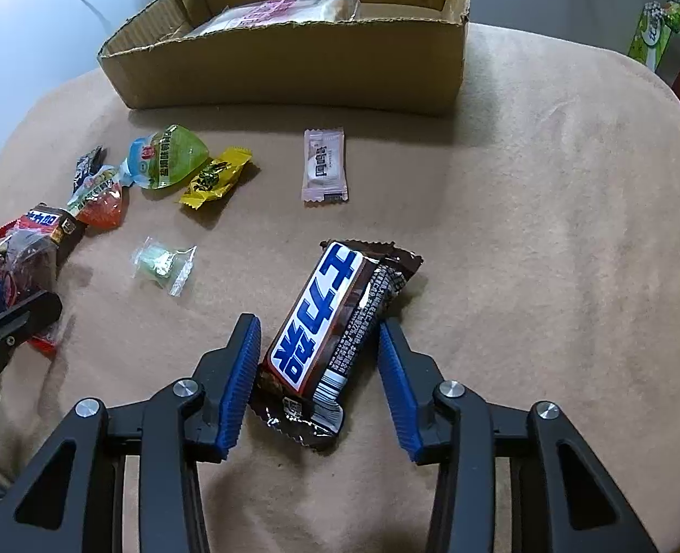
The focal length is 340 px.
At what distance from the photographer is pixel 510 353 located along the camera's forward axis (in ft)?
0.404

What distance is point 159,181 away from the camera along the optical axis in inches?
6.66

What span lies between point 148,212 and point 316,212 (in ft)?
0.333

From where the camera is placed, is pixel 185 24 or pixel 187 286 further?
pixel 185 24

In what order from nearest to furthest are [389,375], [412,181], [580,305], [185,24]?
1. [389,375]
2. [580,305]
3. [412,181]
4. [185,24]

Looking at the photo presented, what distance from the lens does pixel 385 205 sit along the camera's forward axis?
157 mm

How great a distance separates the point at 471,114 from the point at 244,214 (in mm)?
147

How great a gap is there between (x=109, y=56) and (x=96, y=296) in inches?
6.56

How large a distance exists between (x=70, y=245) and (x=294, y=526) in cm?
20.3

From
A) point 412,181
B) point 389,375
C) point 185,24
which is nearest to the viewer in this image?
point 389,375

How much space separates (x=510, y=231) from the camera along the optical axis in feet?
0.474

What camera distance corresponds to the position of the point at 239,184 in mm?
171

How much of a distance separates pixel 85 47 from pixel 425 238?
0.653 metres

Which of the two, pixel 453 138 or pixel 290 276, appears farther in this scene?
pixel 453 138

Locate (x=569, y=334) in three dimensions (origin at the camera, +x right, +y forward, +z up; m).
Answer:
(0.102, 0.122, -0.028)

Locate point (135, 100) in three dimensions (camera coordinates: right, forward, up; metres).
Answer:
(-0.161, 0.202, 0.136)

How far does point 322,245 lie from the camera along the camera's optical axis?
0.490 feet

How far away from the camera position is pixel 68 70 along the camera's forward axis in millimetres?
343

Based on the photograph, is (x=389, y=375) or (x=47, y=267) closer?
(x=389, y=375)

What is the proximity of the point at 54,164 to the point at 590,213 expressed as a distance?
0.409 m

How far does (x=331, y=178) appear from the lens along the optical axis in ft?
0.533

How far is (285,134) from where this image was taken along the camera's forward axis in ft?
0.598

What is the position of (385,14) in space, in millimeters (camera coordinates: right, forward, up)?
(44, 223, 223)
